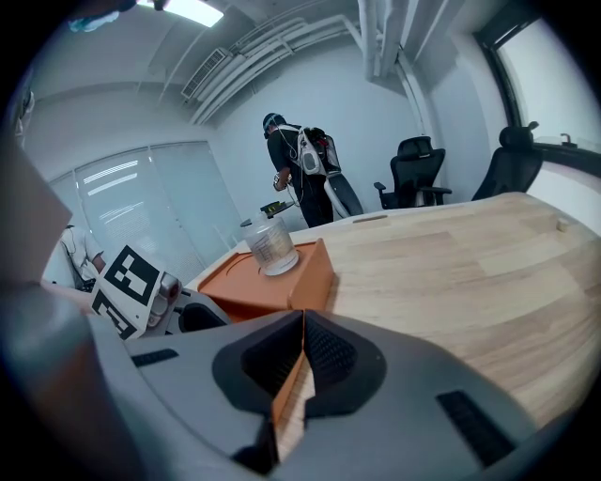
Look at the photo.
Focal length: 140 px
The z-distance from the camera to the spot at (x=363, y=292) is 0.21 meters.
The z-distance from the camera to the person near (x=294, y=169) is 1.16 meters.
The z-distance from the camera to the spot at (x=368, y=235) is 0.36 meters.
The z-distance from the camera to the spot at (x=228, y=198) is 2.38 meters.
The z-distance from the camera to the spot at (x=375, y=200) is 1.80 meters.
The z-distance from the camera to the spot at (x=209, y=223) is 2.03 meters.
